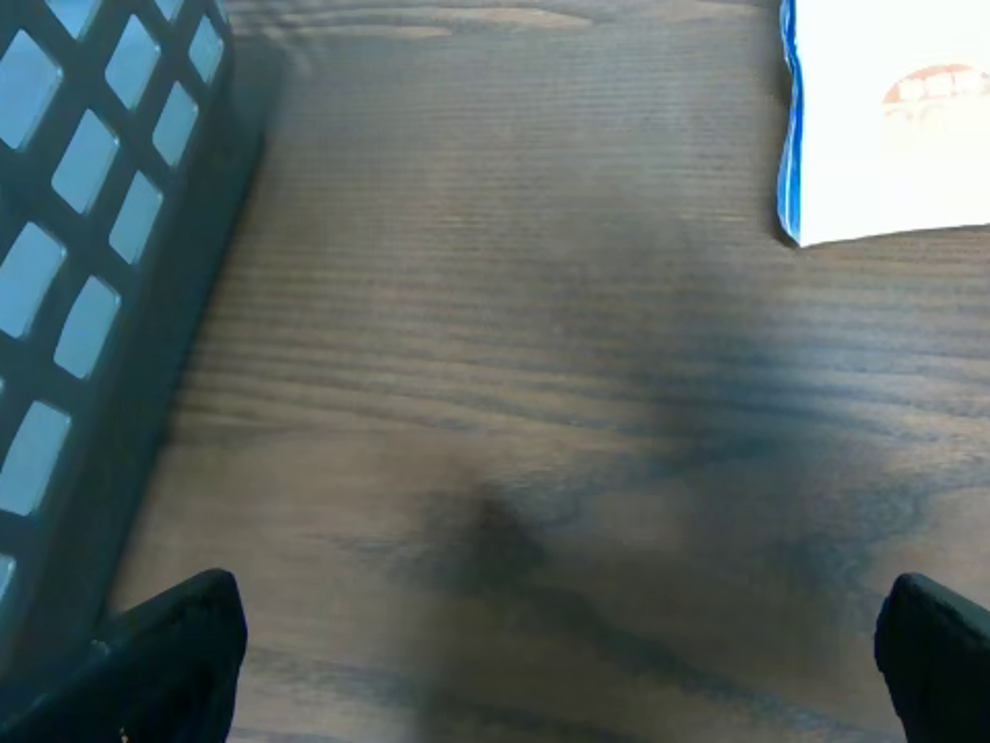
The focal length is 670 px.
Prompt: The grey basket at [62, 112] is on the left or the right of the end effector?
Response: Left, judging by the image.

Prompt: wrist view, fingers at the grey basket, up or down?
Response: It's up.

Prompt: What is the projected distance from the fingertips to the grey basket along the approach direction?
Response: Estimated 97 mm.

